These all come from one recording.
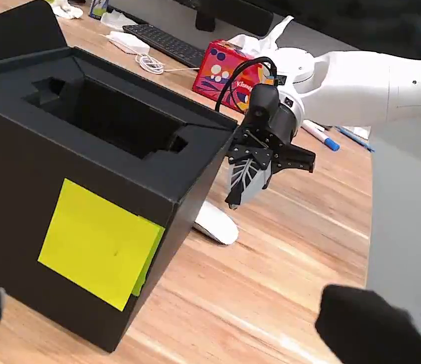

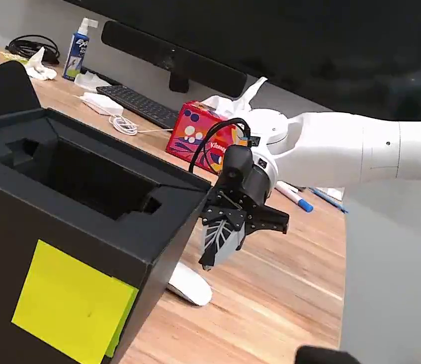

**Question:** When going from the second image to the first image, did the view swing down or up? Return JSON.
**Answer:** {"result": "down"}

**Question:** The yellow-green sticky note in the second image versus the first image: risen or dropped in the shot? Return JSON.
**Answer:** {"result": "dropped"}

